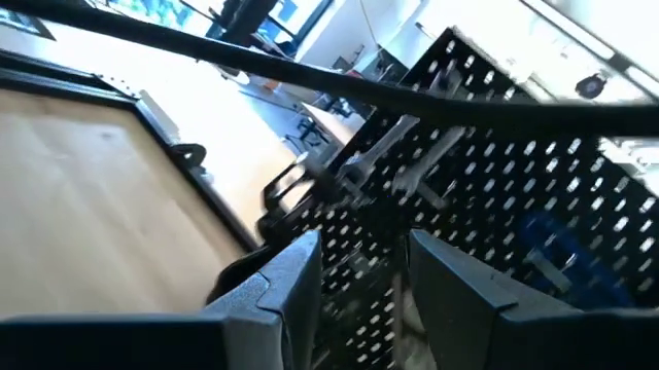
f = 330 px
| pixel column 210, row 260 or pixel column 321, row 26 farther away | pixel column 321, row 26 |
| 3D dist pixel column 134, row 189 to pixel column 36, row 127 (centimetres) | 14.3 |
| pixel column 36, row 127 depth from viewpoint (centimetres) | 44.6 |
| line length pixel column 418, row 192 to pixel column 585, row 41 (centimetres) | 475.4 |
| distance between pixel column 321, row 26 and pixel column 210, row 260 (centimetres) | 474.1 |
